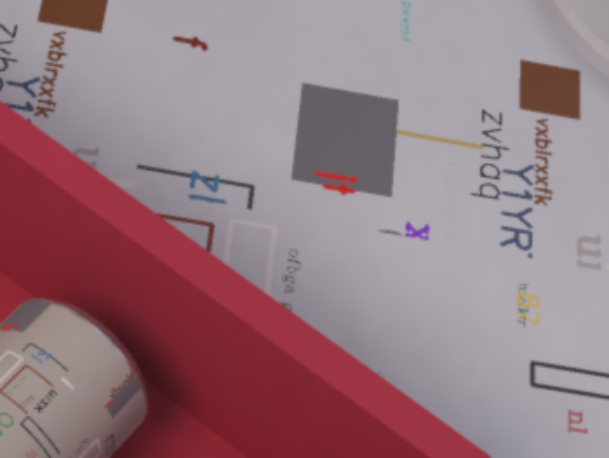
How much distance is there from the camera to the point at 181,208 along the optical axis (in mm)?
633

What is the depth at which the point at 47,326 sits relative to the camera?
0.54 meters

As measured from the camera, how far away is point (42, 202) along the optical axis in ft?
1.81

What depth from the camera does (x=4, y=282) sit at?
0.60m
